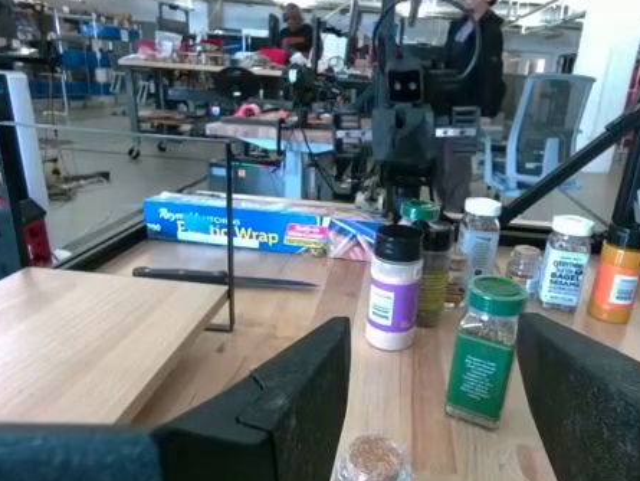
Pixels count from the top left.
Suppose the image is mirrored so that its top and bottom trade places. Is the spice jar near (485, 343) then on the right or left side?
right
Would a gripper entering from the right border of the photo reach the spice jar sooner than one entering from the left border?
yes
